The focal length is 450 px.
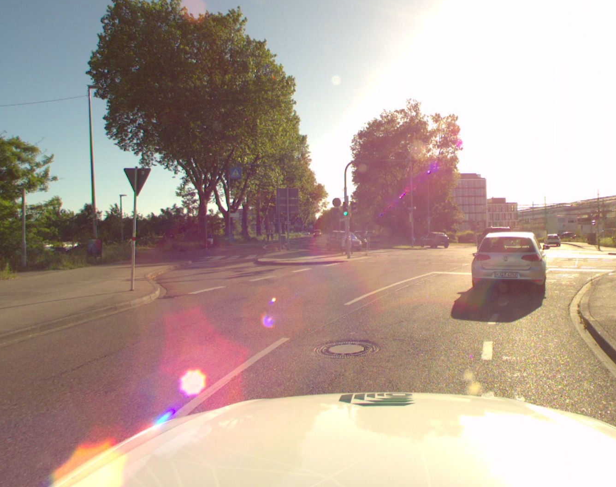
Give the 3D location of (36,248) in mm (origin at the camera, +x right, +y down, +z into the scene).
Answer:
(-12848, 178, 23832)

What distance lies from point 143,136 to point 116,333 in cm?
5117

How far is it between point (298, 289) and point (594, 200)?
57.6 m

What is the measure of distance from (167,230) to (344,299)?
1776 inches

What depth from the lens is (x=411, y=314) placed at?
769 cm

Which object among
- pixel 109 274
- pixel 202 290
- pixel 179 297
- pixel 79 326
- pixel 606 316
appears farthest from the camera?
pixel 109 274

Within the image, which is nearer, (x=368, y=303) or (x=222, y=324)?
(x=222, y=324)

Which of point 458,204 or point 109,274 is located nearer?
point 109,274

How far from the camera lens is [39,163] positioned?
2220 cm

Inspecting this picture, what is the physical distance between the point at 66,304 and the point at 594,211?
62105mm

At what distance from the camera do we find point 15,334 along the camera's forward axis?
771 cm

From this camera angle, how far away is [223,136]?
127 ft

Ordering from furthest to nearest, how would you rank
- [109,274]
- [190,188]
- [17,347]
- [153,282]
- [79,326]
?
[190,188], [109,274], [153,282], [79,326], [17,347]

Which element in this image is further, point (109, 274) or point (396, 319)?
point (109, 274)

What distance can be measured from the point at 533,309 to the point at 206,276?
11798 millimetres

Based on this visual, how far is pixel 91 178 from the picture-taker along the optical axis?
23.5m

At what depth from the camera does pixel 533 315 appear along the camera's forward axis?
726 centimetres

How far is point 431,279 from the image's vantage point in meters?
13.0

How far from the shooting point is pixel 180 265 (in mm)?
22905

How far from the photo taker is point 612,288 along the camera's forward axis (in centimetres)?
958

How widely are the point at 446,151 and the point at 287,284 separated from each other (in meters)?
56.5

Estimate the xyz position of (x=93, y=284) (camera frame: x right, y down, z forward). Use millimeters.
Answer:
(-5974, 1124, 13905)

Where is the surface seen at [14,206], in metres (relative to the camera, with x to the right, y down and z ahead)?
(-11.88, -1.56, 20.42)
